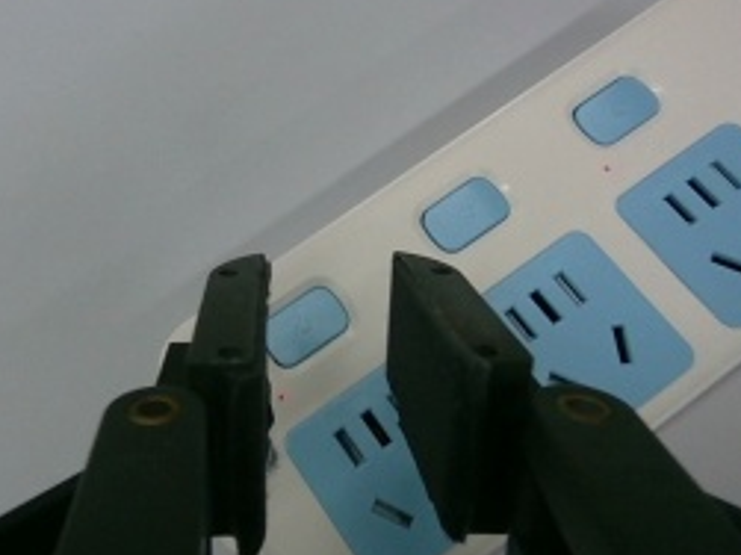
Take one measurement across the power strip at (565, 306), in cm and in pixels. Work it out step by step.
Real size: about 6.9 cm
Edges: (446, 149), (655, 424)
Size in the image = sqrt((655 - 446)^2 + (424 - 149)^2) = 345 px
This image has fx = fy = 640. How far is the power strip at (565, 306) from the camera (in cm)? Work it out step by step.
Distance from the camera = focal length * real size / size in the image = 640 * 6.9 / 345 = 12.8 cm
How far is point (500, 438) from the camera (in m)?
0.075
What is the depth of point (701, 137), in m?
0.138
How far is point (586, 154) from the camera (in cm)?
13.9
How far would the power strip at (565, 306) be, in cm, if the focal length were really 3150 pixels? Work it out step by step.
Distance from the camera = focal length * real size / size in the image = 3150 * 6.9 / 345 = 63.0 cm
